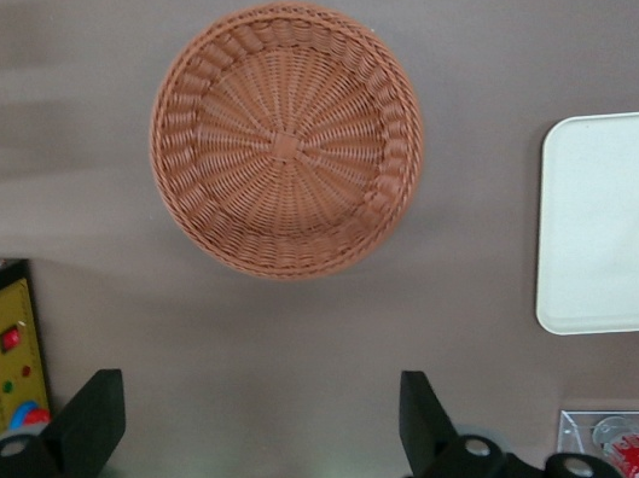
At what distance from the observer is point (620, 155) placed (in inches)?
21.44

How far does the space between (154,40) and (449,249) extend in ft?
1.402

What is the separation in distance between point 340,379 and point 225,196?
286 mm

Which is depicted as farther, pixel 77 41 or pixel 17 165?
pixel 17 165

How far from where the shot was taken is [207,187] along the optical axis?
0.553 meters

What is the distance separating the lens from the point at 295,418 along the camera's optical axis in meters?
0.646

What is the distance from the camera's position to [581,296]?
59.1 centimetres

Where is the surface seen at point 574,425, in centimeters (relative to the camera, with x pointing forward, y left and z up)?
(63.7, -33.6, -24.7)

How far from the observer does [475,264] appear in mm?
585

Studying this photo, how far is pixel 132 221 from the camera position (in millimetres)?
578

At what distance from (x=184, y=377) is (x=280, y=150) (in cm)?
33.6

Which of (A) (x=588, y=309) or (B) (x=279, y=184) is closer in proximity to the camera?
(B) (x=279, y=184)

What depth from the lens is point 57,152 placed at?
1.828ft

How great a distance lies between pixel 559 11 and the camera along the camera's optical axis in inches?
20.03

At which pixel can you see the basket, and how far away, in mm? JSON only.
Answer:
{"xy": [286, 140], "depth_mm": 536}

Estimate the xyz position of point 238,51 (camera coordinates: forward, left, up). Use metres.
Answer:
(0.502, 0.088, 0.205)

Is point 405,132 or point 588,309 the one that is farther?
point 588,309

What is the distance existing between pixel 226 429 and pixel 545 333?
0.443 meters

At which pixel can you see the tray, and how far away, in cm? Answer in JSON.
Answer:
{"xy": [611, 222], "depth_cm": 56.6}
